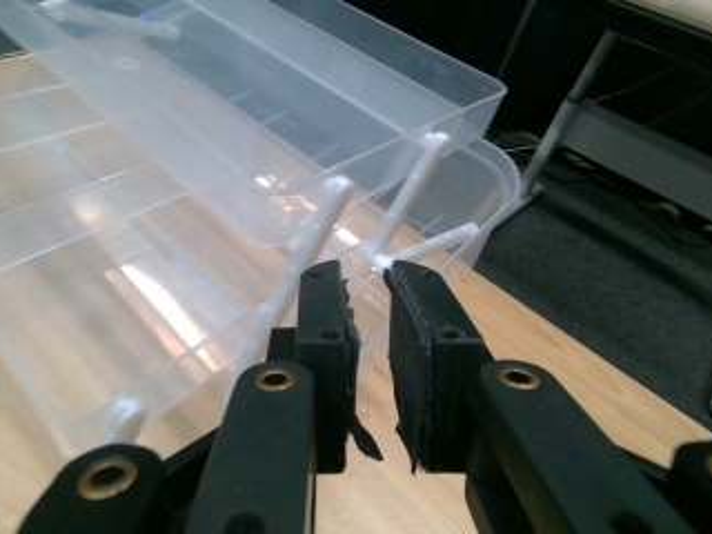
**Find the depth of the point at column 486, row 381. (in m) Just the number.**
0.071

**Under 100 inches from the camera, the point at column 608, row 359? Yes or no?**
yes

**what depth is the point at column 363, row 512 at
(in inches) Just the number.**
10.8

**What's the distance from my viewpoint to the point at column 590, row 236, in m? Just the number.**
1.645

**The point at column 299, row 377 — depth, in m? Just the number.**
0.071

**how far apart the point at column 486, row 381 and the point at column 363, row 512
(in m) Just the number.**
0.239

